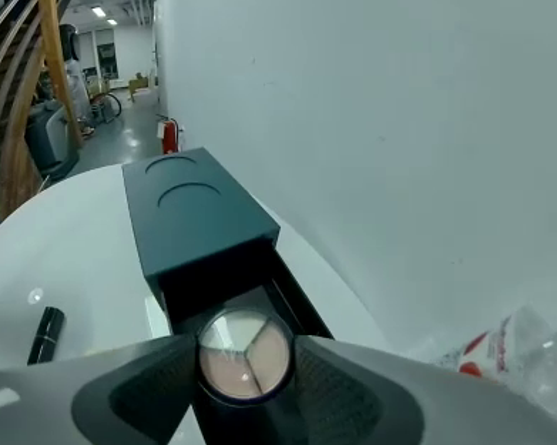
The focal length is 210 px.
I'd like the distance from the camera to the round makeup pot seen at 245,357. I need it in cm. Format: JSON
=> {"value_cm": 10.5}
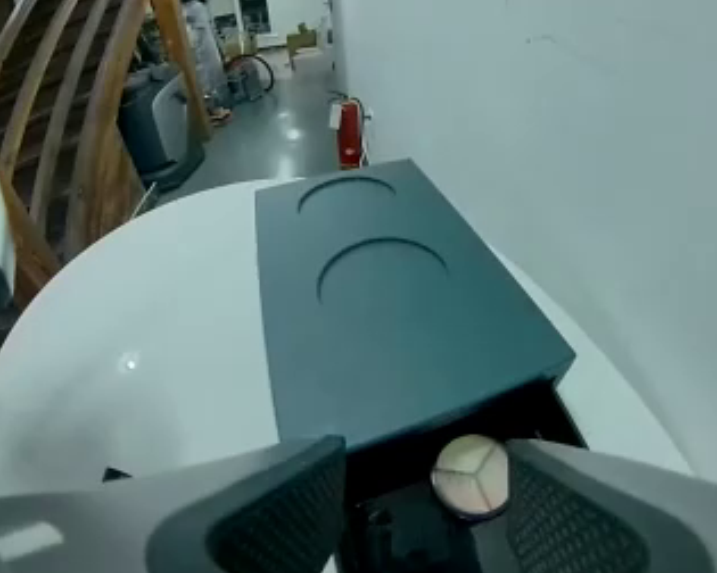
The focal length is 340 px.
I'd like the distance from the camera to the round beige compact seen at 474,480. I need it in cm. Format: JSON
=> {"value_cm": 16.5}
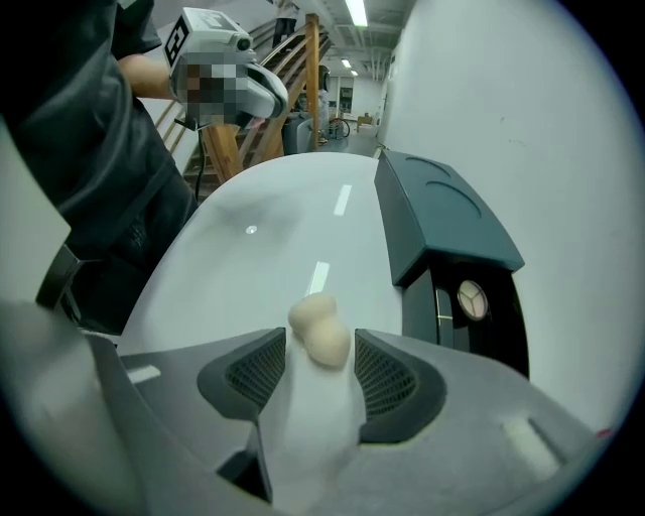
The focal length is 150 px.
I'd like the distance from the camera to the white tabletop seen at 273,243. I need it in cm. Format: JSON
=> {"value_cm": 19.6}
